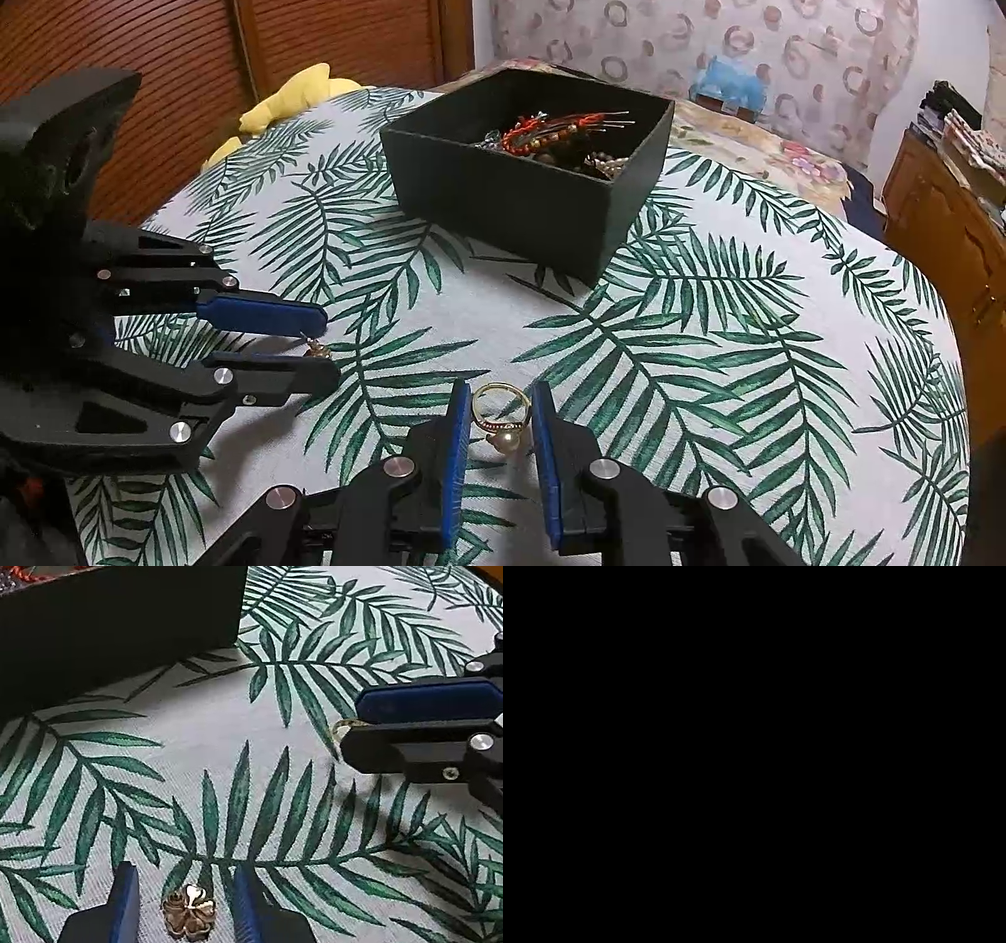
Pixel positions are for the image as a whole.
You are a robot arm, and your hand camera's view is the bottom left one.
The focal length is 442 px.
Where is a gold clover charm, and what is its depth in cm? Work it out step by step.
Pixel: (190, 909)
Opposite edges: (188, 884), (188, 941)
Span in the image = 941 - 884 = 57 px
Real span ≈ 1.7 cm
Depth = focal length * real span / span in the image = 442 * 1.7 / 57 = 13.2 cm
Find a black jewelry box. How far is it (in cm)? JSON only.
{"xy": [85, 598], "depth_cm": 14.4}
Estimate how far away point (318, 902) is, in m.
0.129
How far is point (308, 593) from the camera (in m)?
0.244
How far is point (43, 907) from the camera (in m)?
0.124
